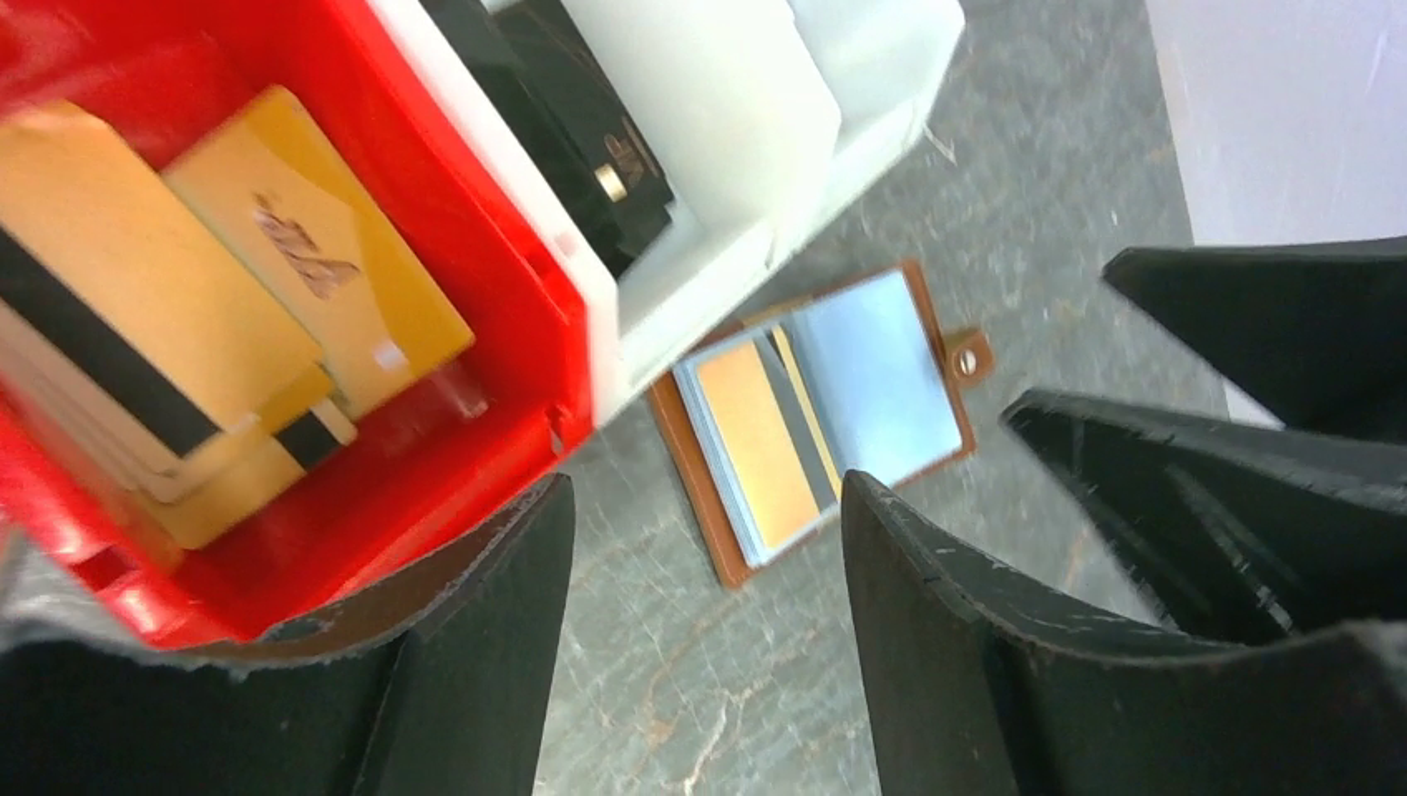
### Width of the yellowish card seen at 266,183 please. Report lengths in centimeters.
The yellowish card seen at 266,183 measures 4.1 centimeters across.

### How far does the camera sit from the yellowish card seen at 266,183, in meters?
Along the camera's viewing axis, the yellowish card seen at 266,183 is 0.202 meters out.

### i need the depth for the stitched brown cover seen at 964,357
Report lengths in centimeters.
Looking through the camera, the stitched brown cover seen at 964,357 is about 34.8 centimeters away.

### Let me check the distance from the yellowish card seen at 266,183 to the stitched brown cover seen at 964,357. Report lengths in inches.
The stitched brown cover seen at 964,357 lies at a distance from the yellowish card seen at 266,183 of about 11.5 inches.

